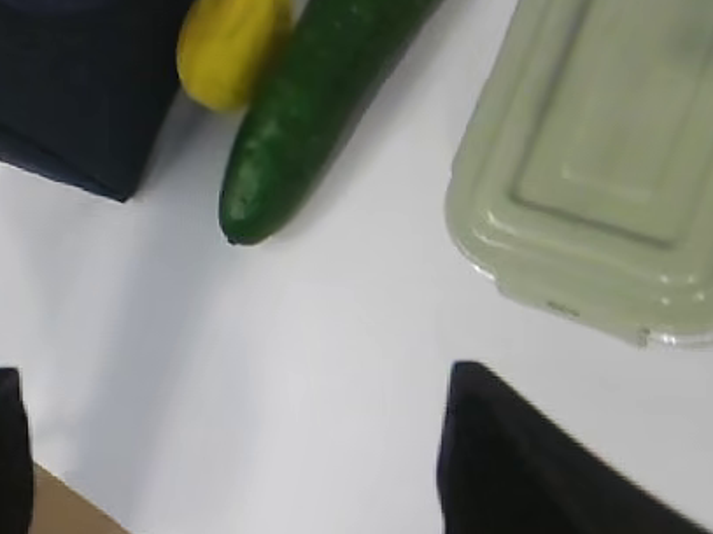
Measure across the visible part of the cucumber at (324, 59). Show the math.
Physical size ≈ 3.9 cm
Edges: (293, 38), (369, 89)
Apparent size = √((369 − 293)² + (89 − 38)²) = 92 px
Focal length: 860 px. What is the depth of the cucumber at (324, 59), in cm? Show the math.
Depth = focal length × physical size / apparent size = 860 × 3.9 / 92 = 36.5 cm
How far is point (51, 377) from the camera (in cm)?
45.9
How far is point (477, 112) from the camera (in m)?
0.296
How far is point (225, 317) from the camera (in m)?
0.404
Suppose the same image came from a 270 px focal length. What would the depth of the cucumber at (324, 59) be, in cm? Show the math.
Depth = focal length × physical size / apparent size = 270 × 3.9 / 92 = 11.4 cm
